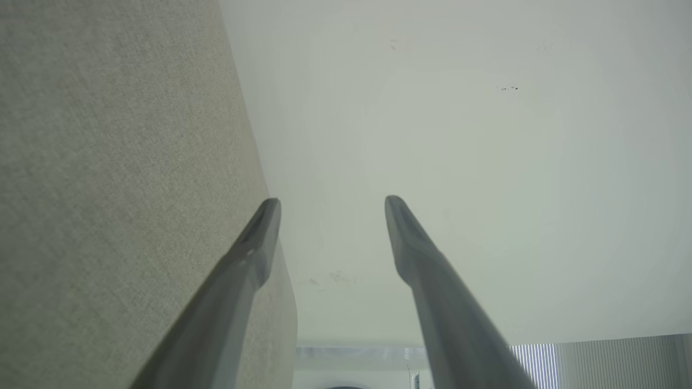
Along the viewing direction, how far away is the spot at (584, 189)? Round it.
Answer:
around 74 centimetres
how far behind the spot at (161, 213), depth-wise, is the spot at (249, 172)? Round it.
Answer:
around 18 centimetres
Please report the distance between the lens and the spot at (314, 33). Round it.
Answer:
around 51 centimetres
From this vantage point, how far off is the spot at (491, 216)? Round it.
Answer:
around 78 centimetres
